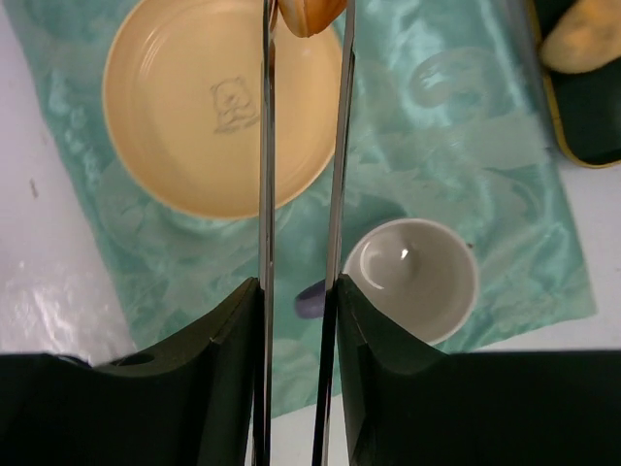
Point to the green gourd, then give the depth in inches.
Green gourd not found
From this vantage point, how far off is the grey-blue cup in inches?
~12.3 in
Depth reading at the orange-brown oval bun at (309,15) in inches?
~7.7 in
